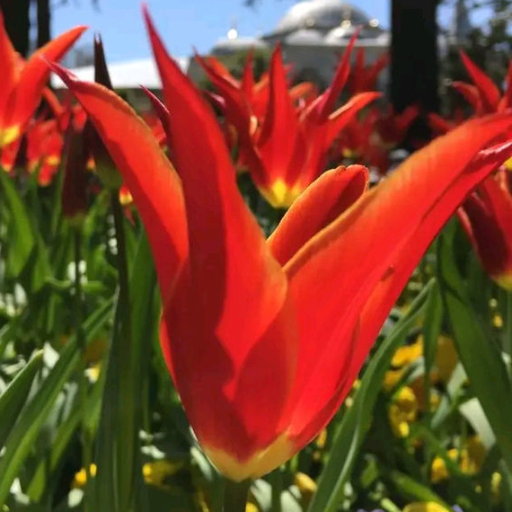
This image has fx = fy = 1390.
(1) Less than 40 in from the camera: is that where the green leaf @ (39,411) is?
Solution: yes
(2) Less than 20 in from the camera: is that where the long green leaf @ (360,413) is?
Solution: yes
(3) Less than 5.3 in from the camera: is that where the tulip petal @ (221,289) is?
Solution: no
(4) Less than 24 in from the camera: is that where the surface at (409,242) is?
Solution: yes
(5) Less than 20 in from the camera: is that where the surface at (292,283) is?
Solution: yes
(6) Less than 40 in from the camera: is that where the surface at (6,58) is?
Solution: yes
